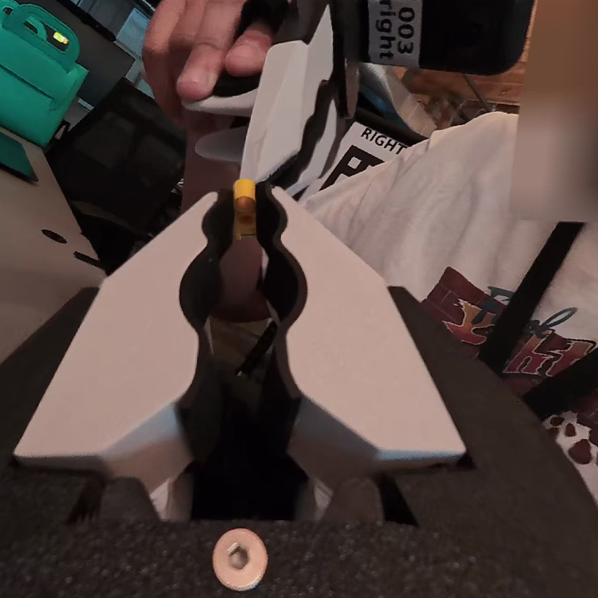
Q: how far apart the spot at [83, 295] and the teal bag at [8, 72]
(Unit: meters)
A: 1.302 meters
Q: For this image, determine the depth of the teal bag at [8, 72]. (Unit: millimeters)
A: 1010 millimeters
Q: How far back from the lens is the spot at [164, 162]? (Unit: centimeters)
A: 125.9 centimeters
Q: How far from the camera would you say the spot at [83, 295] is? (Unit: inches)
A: 3.5 inches
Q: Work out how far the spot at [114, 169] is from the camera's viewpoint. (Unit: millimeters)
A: 1261 millimeters
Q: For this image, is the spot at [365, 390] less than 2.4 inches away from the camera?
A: Nope
